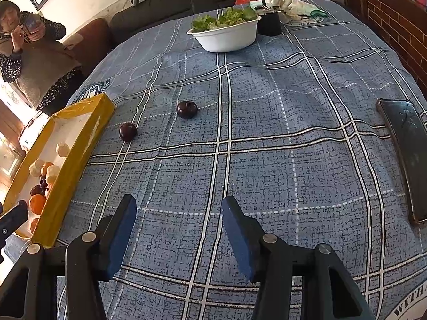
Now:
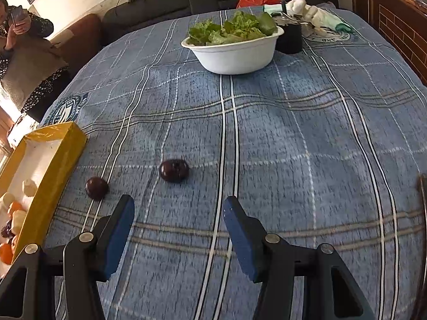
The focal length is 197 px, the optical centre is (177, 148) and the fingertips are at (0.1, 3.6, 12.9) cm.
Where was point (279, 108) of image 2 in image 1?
[259, 68]
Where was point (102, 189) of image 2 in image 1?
[132, 132]
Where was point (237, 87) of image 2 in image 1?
[229, 59]
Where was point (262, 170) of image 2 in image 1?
[248, 104]
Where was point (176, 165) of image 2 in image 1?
[188, 104]
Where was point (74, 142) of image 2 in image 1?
[105, 108]
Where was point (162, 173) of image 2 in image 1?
[179, 111]
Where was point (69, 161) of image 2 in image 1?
[101, 122]
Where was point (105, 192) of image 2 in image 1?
[134, 135]
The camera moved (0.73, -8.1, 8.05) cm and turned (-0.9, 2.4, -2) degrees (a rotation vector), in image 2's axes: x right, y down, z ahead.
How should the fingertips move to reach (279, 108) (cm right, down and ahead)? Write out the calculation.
Match in image 1: (259, 68)
Lens distortion: too large to triangulate
Estimated depth ≈ 19.5 cm
Right of the camera ≈ 11.3 cm
Down from the camera ≈ -4.4 cm
Offset = (right, down, depth) - fingertips = (11.3, -4.4, 19.5) - (0.1, 3.6, 12.9) = (11.2, -8.0, 6.6) cm
Would the fingertips close on that exact spot? no
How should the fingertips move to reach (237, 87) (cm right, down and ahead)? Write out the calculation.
Match in image 1: (229, 59)
Lens distortion: too large to triangulate
Estimated depth ≈ 23.3 cm
Right of the camera ≈ 7.6 cm
Down from the camera ≈ -7.7 cm
Offset = (right, down, depth) - fingertips = (7.6, -7.7, 23.3) - (0.1, 3.6, 12.9) = (7.5, -11.3, 10.4) cm
Would the fingertips close on that exact spot? no
